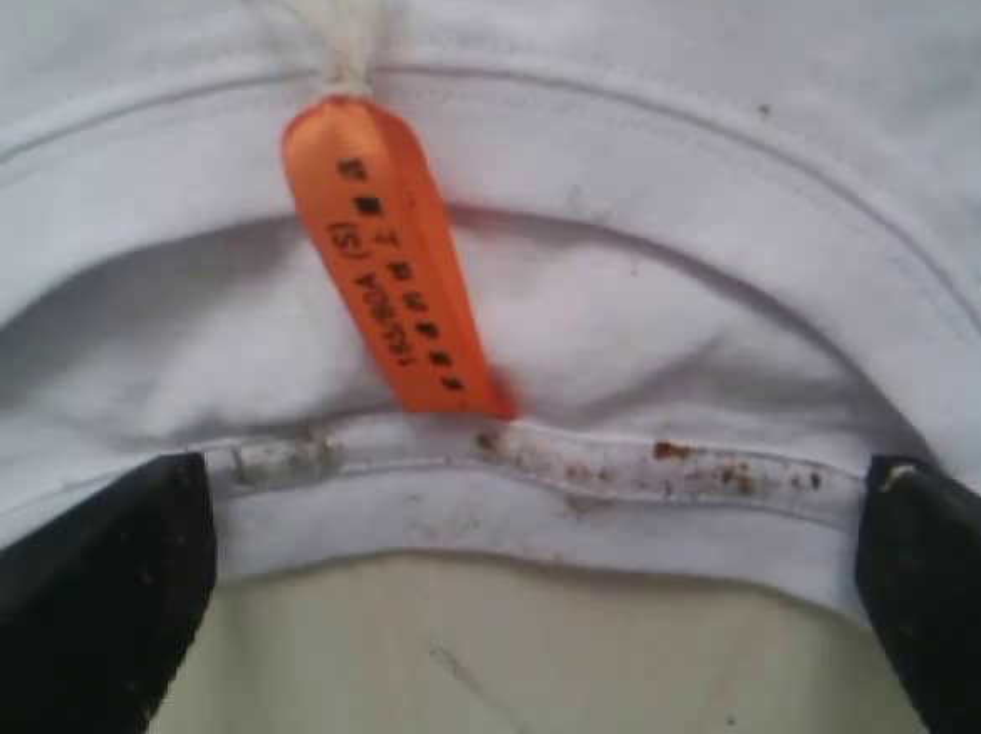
<question>how far left-right is the orange tag at [394, 265] relative to the hand
A rough figure will do.</question>
<answer>left: 20mm</answer>
<question>Is the gripper pointing at the collar at [705, 500] tightly enough, meaning within 15mm? True or false?</question>
<answer>false</answer>
<question>Up or down, and how much, to bring the fingers in line with the orange tag at [394, 265] in the wrist camera picture? A rough figure will do.</question>
<answer>up: 37mm</answer>
<question>How far forward, along the gripper's axis, is the collar at [705, 500] from the tips of the jaws? A rough figure will do.</question>
<answer>11mm</answer>
